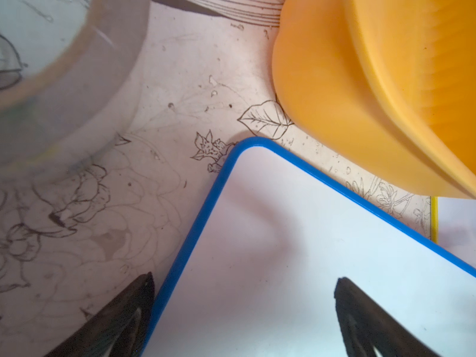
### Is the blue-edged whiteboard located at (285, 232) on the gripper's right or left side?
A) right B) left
A)

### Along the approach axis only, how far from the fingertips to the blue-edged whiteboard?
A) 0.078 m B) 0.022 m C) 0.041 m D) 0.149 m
C)

